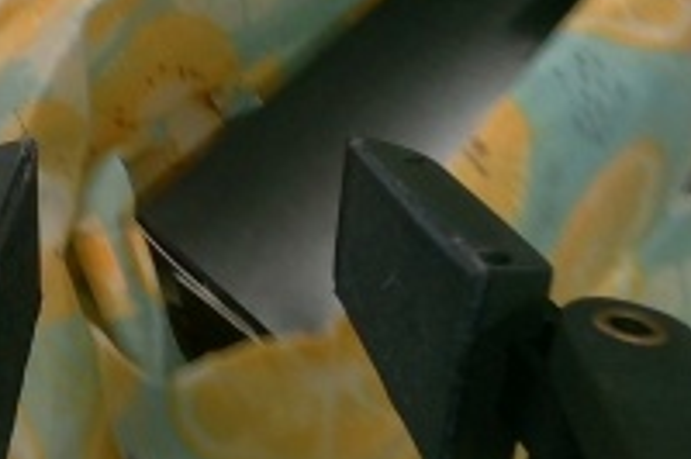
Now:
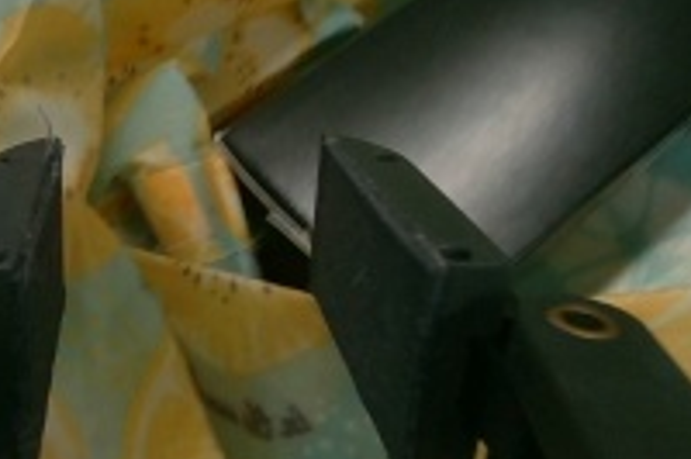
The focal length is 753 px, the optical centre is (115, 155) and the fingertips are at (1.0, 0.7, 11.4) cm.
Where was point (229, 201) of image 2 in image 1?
[146, 269]
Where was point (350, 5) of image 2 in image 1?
[253, 87]
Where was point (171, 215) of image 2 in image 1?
[100, 276]
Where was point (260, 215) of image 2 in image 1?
[175, 279]
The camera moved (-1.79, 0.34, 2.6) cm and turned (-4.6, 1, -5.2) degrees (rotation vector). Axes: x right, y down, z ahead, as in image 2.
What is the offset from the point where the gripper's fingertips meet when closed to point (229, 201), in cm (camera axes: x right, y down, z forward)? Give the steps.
Same point in image 1: (146, 269)
Lens distortion: small
With the camera's turn undone = (146, 269) rotated by (4.6, -1, 5.2) degrees = (125, 210)
Shift in x = 125 - 229 = -104 px
Pixels from centre = 125 - 115 = 10 px
Depth = (focal length · move right - pixels from centre · move ahead) / shift = (753 · (-1.79) - 10 · 2.6) / (-104) = (-1347.87 - 26) / (-104) = -1373.87 / (-104) = 13.2 cm
Right of the camera = (x - centre x) · depth / focal length = (229 - 115) · 13.2 / 753 = 2.0 cm
Down from the camera = (y - centre y) · depth / focal length = (201 - 155) · 13.2 / 753 = 0.8 cm
From the fingertips = (right, down, depth) - fingertips = (2.0, 0.8, 13.2) - (1.0, 0.7, 11.4) = (1.0, 0.1, 1.8) cm
Is that point where the fingertips would close? no
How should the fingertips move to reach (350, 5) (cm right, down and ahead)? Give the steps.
Same point in image 1: (253, 87)
Lens distortion: small
With the camera's turn undone = (253, 87) rotated by (4.6, -1, 5.2) degrees = (249, 38)
Shift in x = 249 - 350 = -101 px
Pixels from centre = 249 - 115 = 134 px
Depth = (focal length · move right - pixels from centre · move ahead) / shift = (753 · (-1.79) - 134 · 2.6) / (-101) = (-1347.87 - 348.4) / (-101) = -1696.27 / (-101) = 16.8 cm
Right of the camera = (x - centre x) · depth / focal length = (350 - 115) · 16.8 / 753 = 5.2 cm
Down from the camera = (y - centre y) · depth / focal length = (5 - 155) · 16.8 / 753 = -3.3 cm
From the fingertips = (right, down, depth) - fingertips = (5.2, -3.3, 16.8) - (1.0, 0.7, 11.4) = (4.2, -4.0, 5.4) cm
Is that point where the fingertips would close? no
